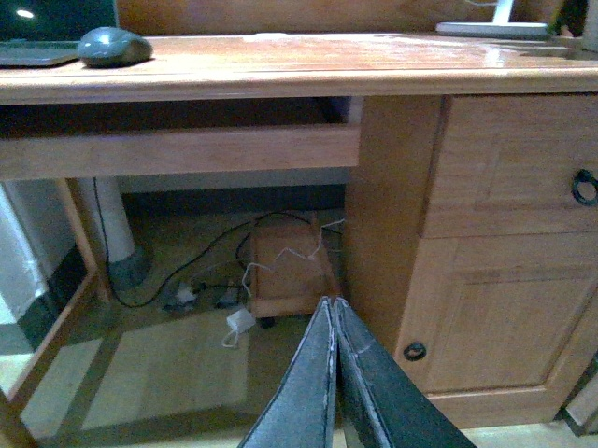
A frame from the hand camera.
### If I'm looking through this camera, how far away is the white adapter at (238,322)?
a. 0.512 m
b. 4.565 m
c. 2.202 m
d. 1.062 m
d.

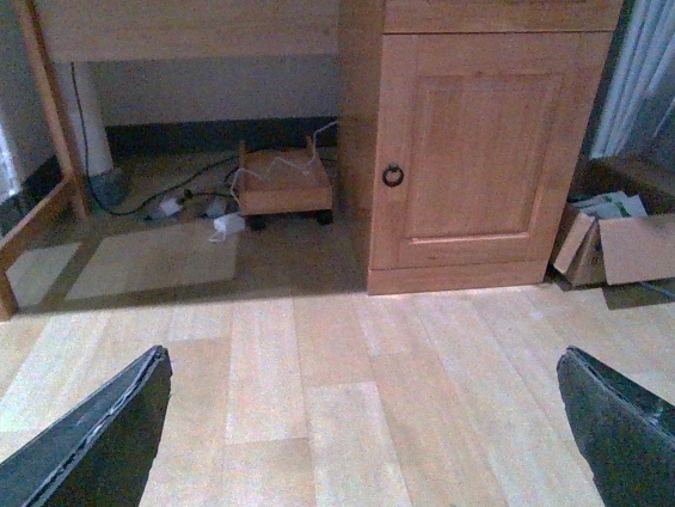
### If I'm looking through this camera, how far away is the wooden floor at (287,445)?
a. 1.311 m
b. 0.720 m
b.

